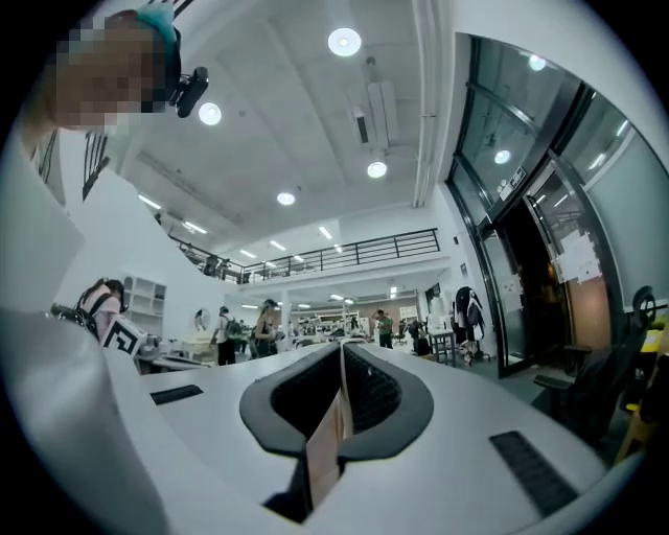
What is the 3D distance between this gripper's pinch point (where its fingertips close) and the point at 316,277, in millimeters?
4967

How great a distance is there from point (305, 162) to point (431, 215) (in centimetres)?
441.5

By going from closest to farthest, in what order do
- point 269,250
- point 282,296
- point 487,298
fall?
point 487,298, point 282,296, point 269,250

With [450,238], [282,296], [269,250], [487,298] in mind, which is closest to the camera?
[487,298]

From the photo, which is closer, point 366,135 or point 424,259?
point 366,135

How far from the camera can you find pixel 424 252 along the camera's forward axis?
4517 millimetres

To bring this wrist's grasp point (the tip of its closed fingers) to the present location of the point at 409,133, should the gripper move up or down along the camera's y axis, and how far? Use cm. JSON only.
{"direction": "up", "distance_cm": 357.7}

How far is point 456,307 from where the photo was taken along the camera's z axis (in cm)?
301.5

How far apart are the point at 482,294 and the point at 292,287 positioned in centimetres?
529.5

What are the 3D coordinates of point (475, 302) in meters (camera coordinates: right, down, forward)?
(2.611, 0.720, 2.529)

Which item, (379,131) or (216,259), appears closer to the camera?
(379,131)

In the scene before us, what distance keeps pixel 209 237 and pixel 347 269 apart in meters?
7.481

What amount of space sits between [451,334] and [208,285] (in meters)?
5.782

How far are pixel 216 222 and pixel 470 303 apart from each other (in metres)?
9.269

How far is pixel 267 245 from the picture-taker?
25.551 feet

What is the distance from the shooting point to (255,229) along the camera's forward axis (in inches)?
247.54

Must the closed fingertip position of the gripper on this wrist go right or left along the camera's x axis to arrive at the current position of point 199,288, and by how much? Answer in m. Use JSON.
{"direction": "left", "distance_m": 3.569}

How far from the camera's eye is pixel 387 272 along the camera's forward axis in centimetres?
448.0

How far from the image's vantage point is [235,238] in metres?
6.599

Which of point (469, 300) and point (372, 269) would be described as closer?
point (469, 300)

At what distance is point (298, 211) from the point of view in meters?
5.816

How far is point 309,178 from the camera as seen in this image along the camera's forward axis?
4.942 metres

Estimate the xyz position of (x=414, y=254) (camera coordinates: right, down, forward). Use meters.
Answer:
(2.202, -0.358, 4.584)

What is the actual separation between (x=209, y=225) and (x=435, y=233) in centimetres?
925.4

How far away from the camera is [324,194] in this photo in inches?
219.97

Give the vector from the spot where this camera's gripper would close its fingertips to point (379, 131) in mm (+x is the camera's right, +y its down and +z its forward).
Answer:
(885, -3245, 2888)

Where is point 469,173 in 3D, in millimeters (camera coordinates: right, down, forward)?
(2675, -1943, 2490)
